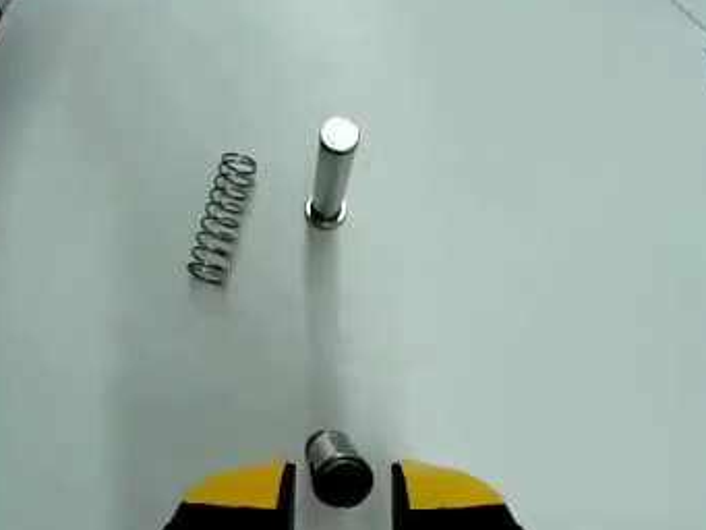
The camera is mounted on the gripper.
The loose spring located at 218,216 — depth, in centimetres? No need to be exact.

roughly 17 centimetres

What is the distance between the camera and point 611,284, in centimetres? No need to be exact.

roughly 19 centimetres

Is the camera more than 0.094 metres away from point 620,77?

yep

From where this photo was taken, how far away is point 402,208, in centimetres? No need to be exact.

roughly 18 centimetres

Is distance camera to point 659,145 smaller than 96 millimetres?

nope

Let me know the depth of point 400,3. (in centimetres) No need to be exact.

roughly 22 centimetres

